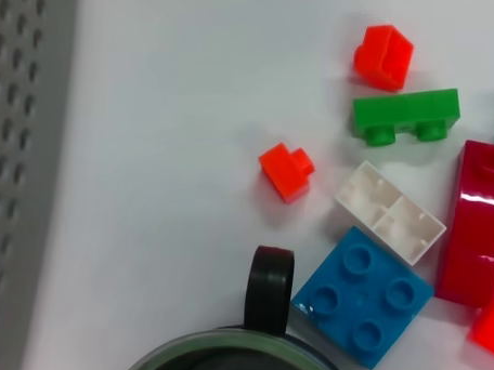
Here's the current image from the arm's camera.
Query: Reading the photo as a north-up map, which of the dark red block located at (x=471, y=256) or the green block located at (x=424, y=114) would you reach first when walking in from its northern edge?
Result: The green block
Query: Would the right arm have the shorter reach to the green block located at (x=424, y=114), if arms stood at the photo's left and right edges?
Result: Yes
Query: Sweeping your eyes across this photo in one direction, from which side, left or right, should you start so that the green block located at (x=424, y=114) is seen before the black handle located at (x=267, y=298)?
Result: Right
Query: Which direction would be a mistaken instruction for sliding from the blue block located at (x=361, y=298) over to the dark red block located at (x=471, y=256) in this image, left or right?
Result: Left
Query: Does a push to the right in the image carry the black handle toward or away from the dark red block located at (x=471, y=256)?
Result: Toward
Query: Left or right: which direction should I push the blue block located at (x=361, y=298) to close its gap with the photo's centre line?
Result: Left
